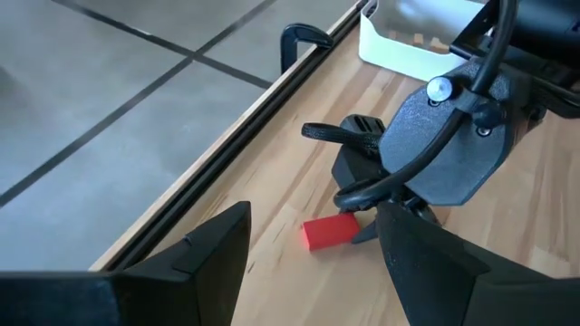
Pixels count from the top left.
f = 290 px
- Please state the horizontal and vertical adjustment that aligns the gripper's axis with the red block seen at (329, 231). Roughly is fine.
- 31 mm right and 126 mm down
